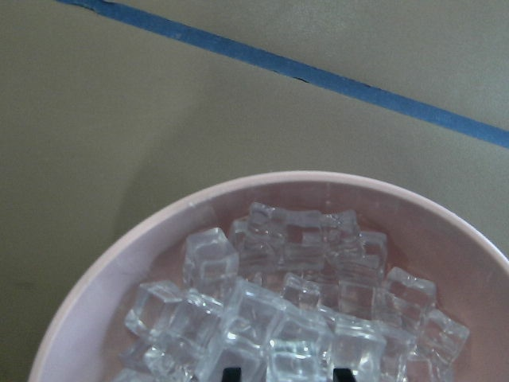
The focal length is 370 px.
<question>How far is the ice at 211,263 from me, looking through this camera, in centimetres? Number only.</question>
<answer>18.2</answer>
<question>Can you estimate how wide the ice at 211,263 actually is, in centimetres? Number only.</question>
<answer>2.6</answer>
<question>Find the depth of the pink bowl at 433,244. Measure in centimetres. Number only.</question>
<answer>15.8</answer>
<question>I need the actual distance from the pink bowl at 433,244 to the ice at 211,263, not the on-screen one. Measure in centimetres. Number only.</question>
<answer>10.2</answer>
